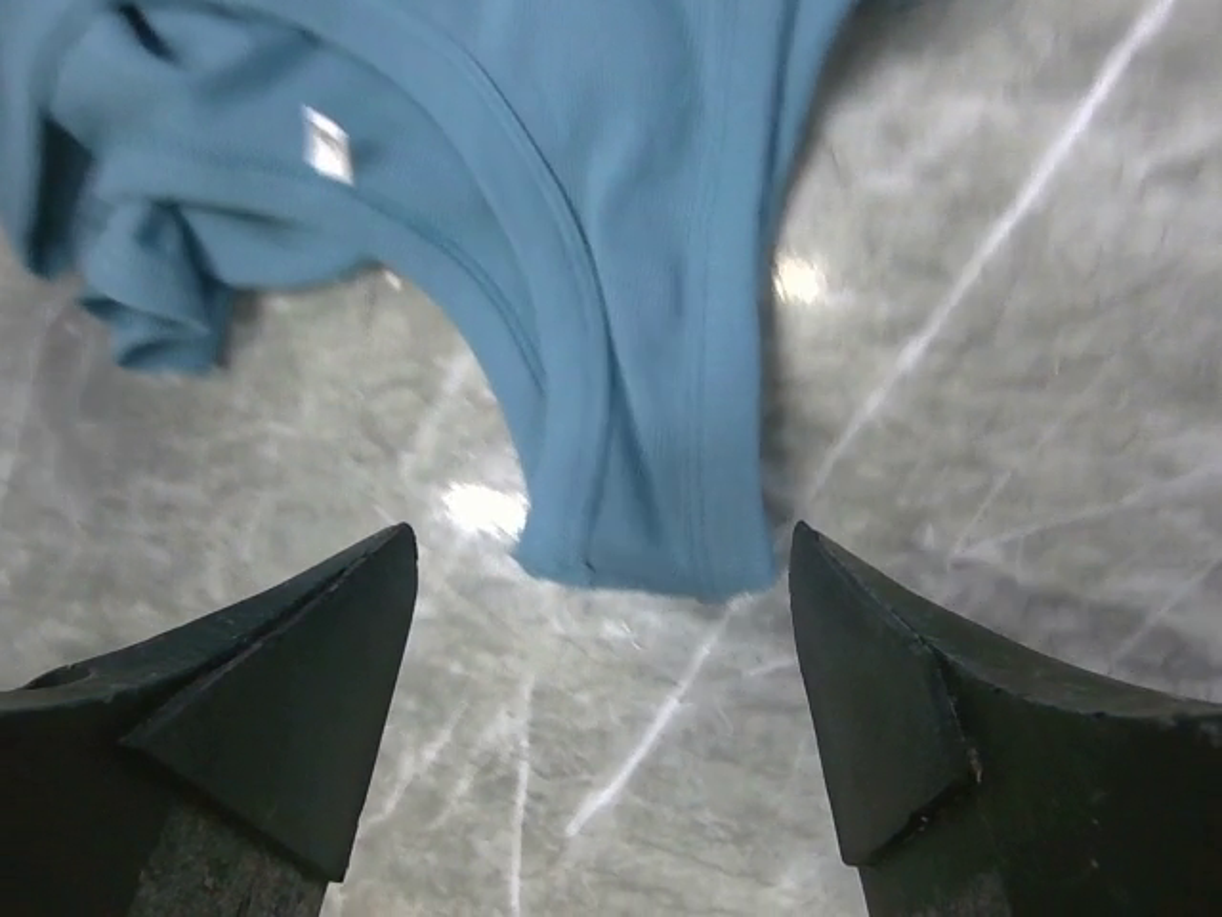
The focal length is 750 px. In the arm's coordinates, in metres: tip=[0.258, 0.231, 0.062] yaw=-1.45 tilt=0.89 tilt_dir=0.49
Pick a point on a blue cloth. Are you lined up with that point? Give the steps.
Blue cloth: pixel (569, 163)
Spot straight below the gripper: (682, 516)
Gap right in the image ≈ -0.034 m
Gap up in the image ≈ 0.093 m
Image right, in the arm's axes = (cos(yaw), sin(yaw)) = (cos(-1.45), sin(-1.45)) = (0.121, -0.993)
Image up, in the arm's axes = (-sin(yaw), cos(yaw)) = (0.993, 0.121)
Move = gap right * image right + gap up * image up = -0.034 * (0.121, -0.993) + 0.093 * (0.993, 0.121) = (0.088, 0.045) m
New position = tip + move = (0.258, 0.231) + (0.088, 0.045) = (0.346, 0.276) m
Length of the move = sqrt(0.088^2 + 0.045^2) = 0.099 m
Lined up (within 0.02 m)? 0.099 >= 0.02, so no
